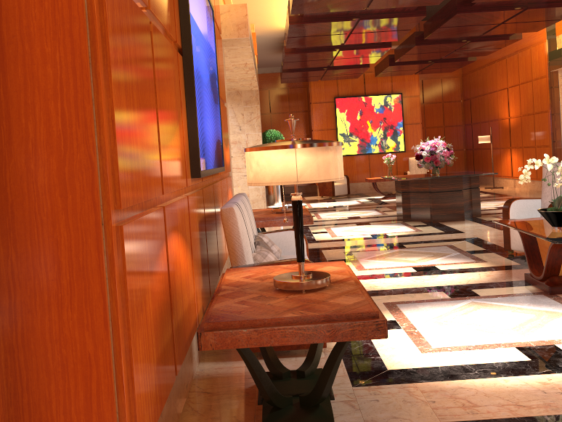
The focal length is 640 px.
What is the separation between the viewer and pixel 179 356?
2.96 meters

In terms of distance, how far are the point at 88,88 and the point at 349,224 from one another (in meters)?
9.25

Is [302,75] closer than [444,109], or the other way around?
[302,75]

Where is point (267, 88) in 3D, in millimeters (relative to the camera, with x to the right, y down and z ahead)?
(-440, -3995, 20914)

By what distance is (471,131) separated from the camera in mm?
20396

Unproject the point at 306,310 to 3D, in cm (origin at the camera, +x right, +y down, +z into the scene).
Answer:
(10, 39, 258)

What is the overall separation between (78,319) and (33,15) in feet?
3.00

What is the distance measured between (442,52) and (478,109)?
602cm

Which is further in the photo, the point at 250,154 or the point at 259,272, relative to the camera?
the point at 259,272

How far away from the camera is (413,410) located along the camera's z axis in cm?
305

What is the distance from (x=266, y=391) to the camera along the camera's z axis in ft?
9.30

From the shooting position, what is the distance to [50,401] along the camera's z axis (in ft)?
6.44

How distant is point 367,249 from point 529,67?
981 centimetres

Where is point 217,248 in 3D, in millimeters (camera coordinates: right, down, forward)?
(-510, 302, 5177)

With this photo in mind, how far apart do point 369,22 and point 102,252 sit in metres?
9.11

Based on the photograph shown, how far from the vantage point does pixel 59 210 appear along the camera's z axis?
192 centimetres

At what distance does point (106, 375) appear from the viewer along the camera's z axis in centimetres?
196

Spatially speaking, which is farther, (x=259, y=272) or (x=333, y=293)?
(x=259, y=272)

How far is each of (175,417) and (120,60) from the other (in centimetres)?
172

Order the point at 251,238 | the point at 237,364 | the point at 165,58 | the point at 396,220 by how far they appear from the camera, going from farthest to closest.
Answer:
the point at 396,220
the point at 251,238
the point at 237,364
the point at 165,58

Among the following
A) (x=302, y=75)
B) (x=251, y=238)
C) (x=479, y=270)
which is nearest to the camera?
(x=251, y=238)

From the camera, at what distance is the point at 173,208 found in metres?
3.02

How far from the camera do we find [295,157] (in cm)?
275
